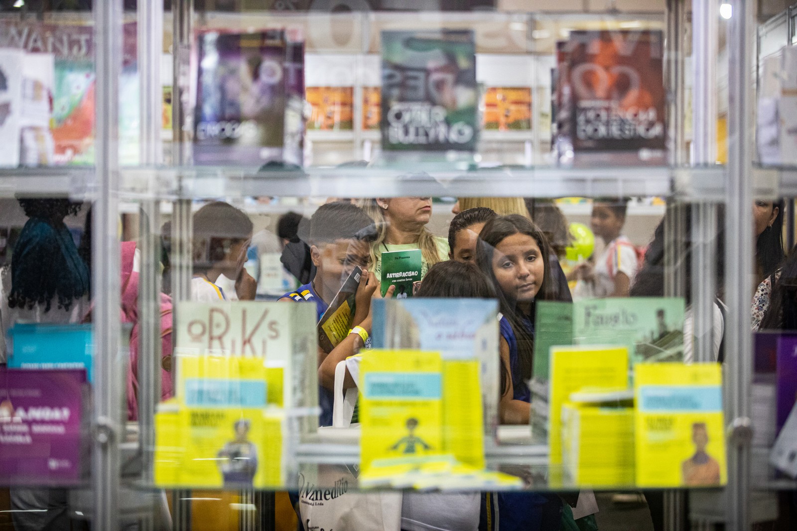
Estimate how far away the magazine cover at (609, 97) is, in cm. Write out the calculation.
Edges: (606, 30), (606, 165)
True size: about 22.7 cm
Size in pixels = 165 - 30 = 135 px
Focal length: about 2040 px
Depth = focal length * true size / size in pixels = 2040 * 22.7 / 135 = 343.0 cm
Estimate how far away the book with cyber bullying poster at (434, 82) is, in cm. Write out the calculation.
Edges: (428, 30), (428, 151)
True size: about 20.2 cm
Size in pixels = 151 - 30 = 121 px
Depth = focal length * true size / size in pixels = 2040 * 20.2 / 121 = 340.6 cm
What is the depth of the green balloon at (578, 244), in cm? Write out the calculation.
Edges: (577, 222), (577, 262)
True size: about 10.8 cm
Size in pixels = 262 - 222 = 40 px
Depth = focal length * true size / size in pixels = 2040 * 10.8 / 40 = 550.8 cm
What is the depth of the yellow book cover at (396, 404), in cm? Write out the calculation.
Edges: (401, 349), (401, 471)
True size: about 20.2 cm
Size in pixels = 471 - 349 = 122 px
Depth = focal length * true size / size in pixels = 2040 * 20.2 / 122 = 337.8 cm
